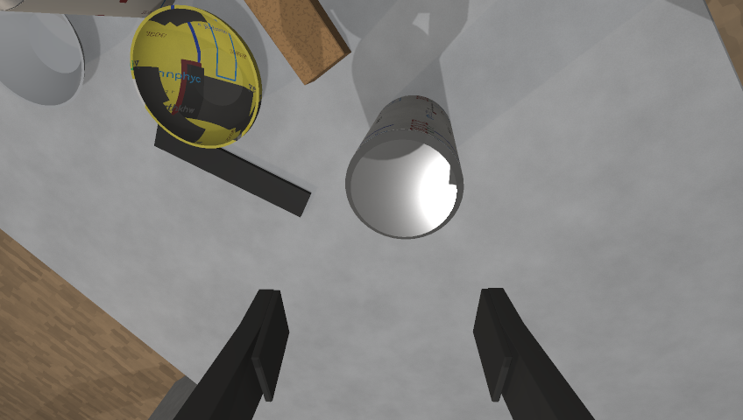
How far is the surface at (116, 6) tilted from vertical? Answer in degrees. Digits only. 0
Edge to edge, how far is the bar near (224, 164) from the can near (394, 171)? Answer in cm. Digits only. 7.8
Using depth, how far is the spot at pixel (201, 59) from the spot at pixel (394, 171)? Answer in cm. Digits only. 21.5
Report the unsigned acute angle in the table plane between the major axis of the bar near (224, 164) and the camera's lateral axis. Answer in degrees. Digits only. 26
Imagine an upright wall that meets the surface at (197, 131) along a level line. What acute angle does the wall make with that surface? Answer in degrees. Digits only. 33
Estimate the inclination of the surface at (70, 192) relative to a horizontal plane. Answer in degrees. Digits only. 0
